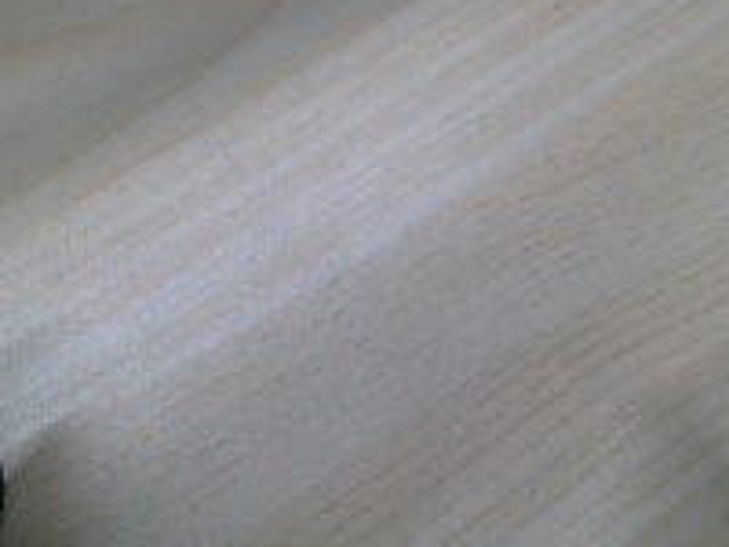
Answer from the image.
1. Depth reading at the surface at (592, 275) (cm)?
16.3 centimetres
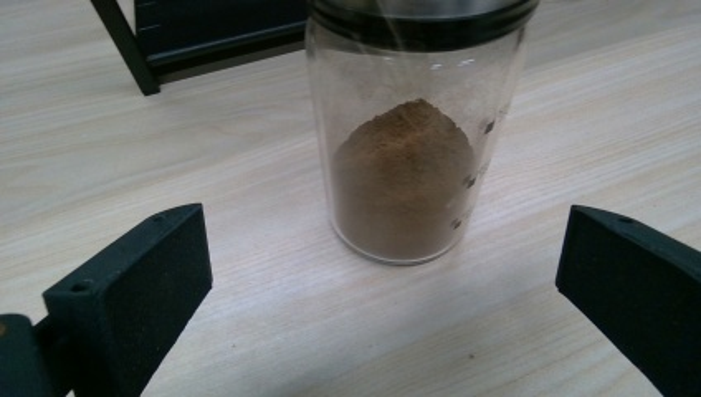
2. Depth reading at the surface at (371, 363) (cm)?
13.3 centimetres
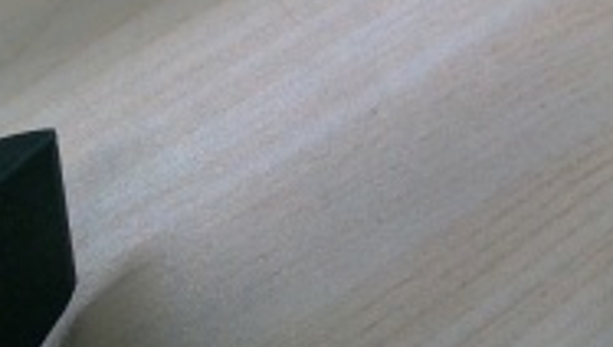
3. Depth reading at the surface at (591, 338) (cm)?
13.8 centimetres
